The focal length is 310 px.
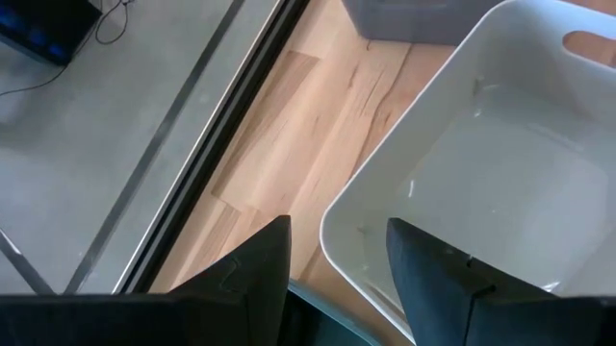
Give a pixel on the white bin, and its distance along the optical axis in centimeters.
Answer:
(481, 183), 23.2 centimeters

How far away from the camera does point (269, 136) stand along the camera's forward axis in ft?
1.015

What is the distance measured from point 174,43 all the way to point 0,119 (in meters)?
1.447

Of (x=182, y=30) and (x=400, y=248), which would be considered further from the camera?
(x=182, y=30)

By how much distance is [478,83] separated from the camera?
0.238 meters

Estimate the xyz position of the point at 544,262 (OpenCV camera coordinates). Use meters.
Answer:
(0.156, 0.058, 0.206)

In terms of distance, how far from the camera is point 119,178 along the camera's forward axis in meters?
1.574

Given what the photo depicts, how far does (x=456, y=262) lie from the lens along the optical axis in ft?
0.233

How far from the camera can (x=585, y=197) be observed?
20.7 centimetres

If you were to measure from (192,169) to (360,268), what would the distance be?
0.188 m

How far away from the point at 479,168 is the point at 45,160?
2.322 meters

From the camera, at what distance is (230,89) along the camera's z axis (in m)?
0.320

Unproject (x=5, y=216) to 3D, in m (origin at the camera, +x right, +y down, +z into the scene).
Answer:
(-1.787, 0.239, 1.807)

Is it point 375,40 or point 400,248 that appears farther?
point 375,40

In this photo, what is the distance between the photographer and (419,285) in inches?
3.15

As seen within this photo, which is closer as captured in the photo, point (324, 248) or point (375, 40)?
point (324, 248)

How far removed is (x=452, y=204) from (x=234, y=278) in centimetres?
21.0

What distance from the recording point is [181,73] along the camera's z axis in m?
1.631
